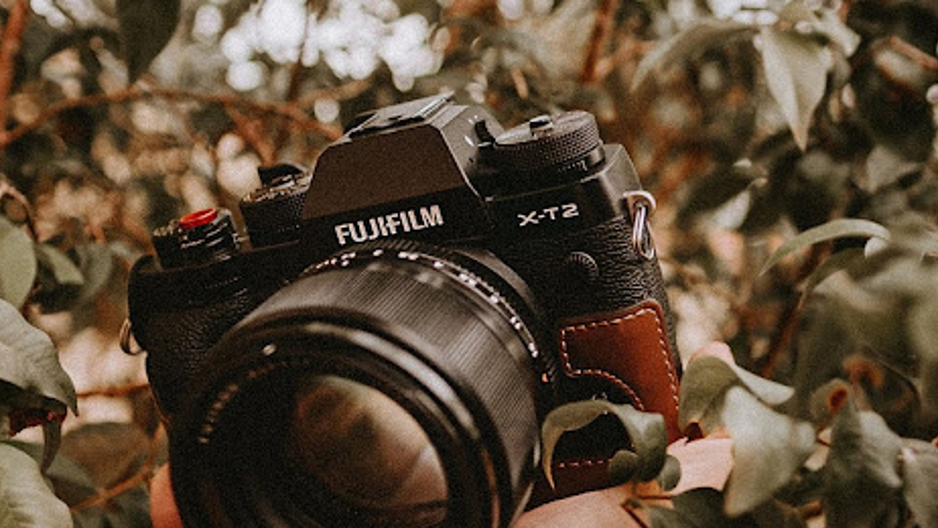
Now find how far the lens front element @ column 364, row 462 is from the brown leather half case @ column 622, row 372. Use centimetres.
I'd say 7.0cm.
